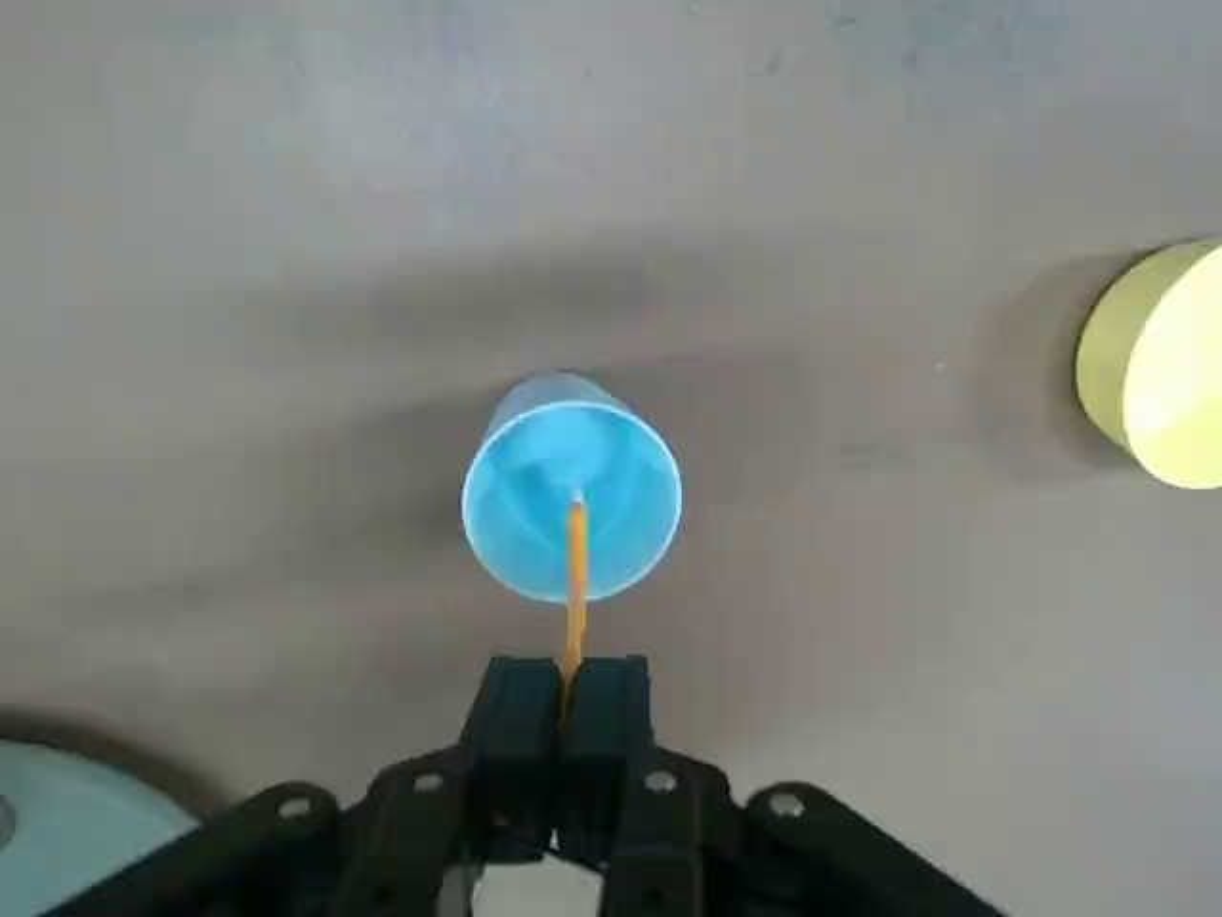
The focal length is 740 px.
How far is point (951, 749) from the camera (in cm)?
44.3
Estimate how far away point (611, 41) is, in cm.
28.0
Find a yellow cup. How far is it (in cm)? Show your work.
Location: (1159, 428)
Endpoints: (1149, 256), (1149, 472)
Apparent span = 472 - 256 = 216 px
Actual span ≈ 9.9 cm
Distance from the camera = focal length * actual span / apparent span = 740 * 9.9 / 216 = 33.9 cm
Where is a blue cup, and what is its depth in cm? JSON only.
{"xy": [562, 444], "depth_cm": 32.3}
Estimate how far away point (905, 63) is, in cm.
30.0
